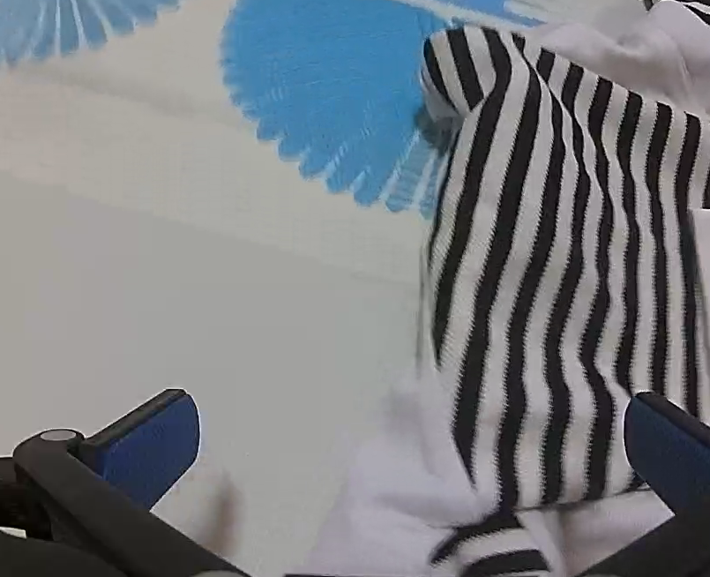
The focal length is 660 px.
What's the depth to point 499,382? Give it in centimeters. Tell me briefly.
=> About 21.1 centimeters from the camera.
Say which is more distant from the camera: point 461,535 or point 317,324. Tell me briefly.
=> Looks like point 317,324.
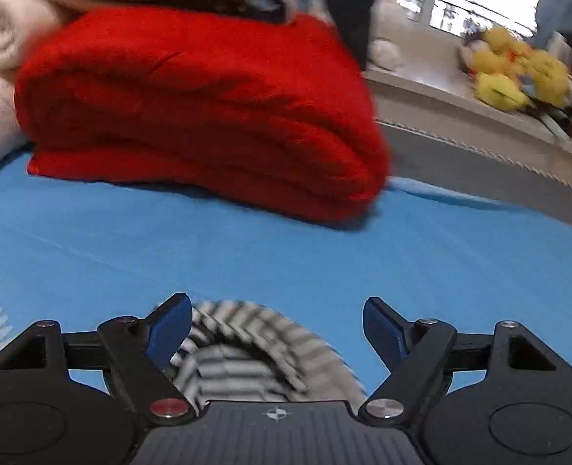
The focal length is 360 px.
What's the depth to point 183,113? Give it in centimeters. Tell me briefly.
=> About 42.5 centimeters from the camera.
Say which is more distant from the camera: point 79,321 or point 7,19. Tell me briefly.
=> Looks like point 7,19.
